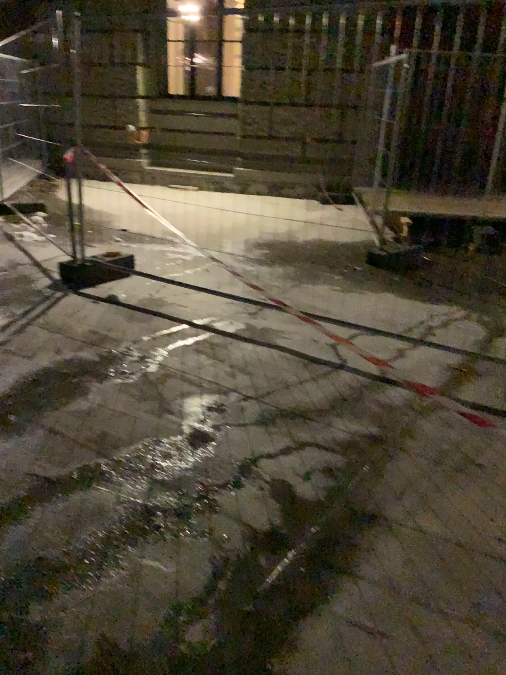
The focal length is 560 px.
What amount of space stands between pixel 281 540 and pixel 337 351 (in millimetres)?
1767

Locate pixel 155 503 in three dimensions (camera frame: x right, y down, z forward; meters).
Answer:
(-0.36, 0.65, 2.09)

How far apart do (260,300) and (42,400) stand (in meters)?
1.98

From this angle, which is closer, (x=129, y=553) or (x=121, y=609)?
(x=121, y=609)

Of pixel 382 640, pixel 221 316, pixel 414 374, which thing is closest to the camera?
pixel 382 640

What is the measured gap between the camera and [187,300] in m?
4.24

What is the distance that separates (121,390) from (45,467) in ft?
2.38

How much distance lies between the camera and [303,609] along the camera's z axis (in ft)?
5.52

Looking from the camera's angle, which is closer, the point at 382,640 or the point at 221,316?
the point at 382,640

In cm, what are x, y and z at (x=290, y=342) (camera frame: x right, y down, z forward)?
(24, 8, 362)

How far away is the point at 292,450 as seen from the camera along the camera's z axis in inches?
97.5

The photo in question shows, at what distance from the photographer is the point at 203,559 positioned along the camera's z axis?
6.06ft

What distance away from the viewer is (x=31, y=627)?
5.18 feet

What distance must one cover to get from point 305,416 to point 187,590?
1.21 metres

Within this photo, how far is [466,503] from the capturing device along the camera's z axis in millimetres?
2193

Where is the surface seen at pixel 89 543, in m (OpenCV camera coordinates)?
(-0.54, 0.71, 1.87)

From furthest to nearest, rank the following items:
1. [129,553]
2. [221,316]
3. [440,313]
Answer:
[440,313] > [221,316] > [129,553]

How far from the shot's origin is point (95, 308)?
13.3ft

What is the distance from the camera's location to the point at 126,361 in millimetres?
3250

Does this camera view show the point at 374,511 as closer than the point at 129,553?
No

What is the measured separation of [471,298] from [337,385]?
232cm

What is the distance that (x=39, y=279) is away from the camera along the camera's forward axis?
4.62 meters

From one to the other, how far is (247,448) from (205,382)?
672 millimetres
